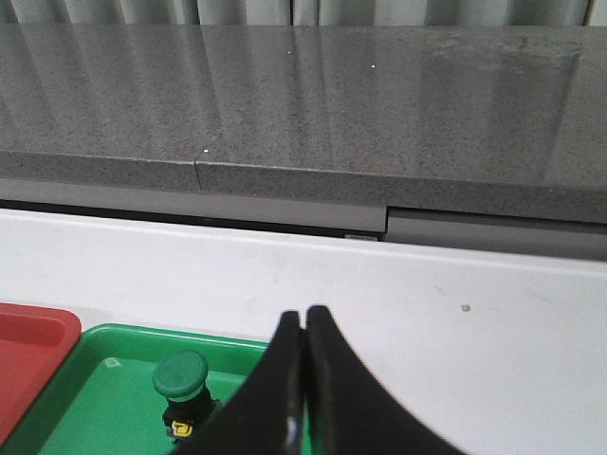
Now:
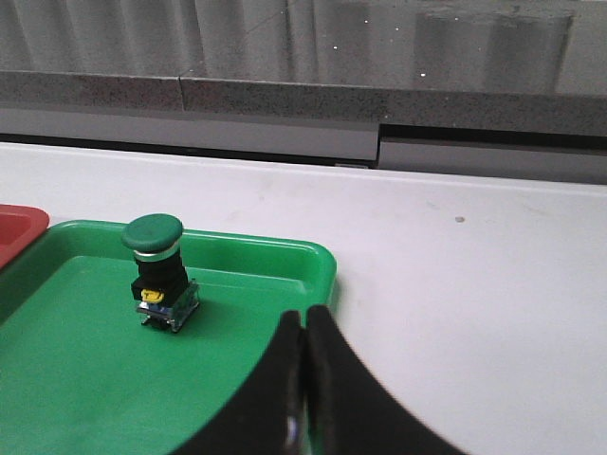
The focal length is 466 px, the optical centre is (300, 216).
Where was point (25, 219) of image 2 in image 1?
[57, 324]
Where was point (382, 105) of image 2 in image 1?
[390, 190]
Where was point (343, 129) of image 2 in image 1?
[353, 205]
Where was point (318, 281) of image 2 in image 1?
hidden
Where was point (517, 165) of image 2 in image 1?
[521, 241]
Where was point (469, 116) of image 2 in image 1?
[475, 202]
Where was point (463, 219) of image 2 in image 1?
[468, 308]
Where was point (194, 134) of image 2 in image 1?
[210, 206]
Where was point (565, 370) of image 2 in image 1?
out of view
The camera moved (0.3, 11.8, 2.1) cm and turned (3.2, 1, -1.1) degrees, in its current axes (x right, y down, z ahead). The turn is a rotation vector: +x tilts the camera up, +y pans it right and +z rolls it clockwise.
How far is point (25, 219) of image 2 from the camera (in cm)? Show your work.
Same point in image 1: (57, 324)
Lens distortion: small
Without the rotation = (57, 324) rotated by (-3.2, -1, 1.1) degrees = (41, 348)
Shift in y = 348 - 219 = 129 px
Pixels from centre = 348 - 216 = 132 px
Depth = (focal length * move down - pixels from centre * move ahead) / shift = (466 * 11.8 - 132 * 2.1) / 129 = (5498.8 - 277.2) / 129 = 5221.6 / 129 = 40.5 cm
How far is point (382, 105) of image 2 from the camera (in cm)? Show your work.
Same point in image 1: (390, 190)
Lens distortion: small
Without the rotation = (390, 190) rotated by (-3.2, -1, 1.1) degrees = (382, 218)
Shift in y = 218 - 105 = 113 px
Pixels from centre = 218 - 216 = 2 px
Depth = (focal length * move down - pixels from centre * move ahead) / shift = (466 * 11.8 - 2 * 2.1) / 113 = (5498.8 - 4.2) / 113 = 5494.6 / 113 = 48.6 cm
